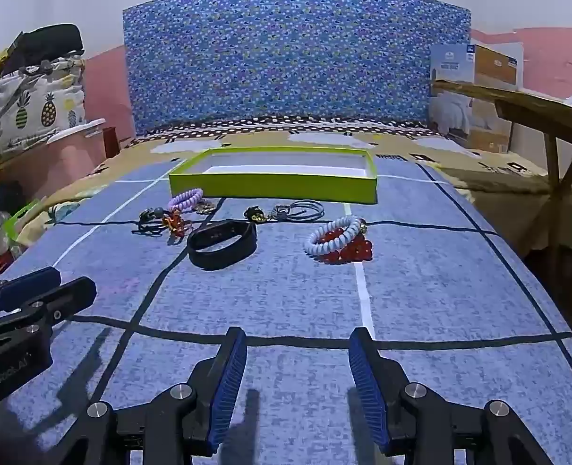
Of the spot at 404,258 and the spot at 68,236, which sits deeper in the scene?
The spot at 68,236.
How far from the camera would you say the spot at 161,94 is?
Approx. 140 cm.
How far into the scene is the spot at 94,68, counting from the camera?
Approx. 126 cm.
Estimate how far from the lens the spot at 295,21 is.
Approx. 123 cm.
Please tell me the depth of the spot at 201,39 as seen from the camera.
Approx. 126 cm.
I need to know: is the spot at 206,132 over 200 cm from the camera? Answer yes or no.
No.
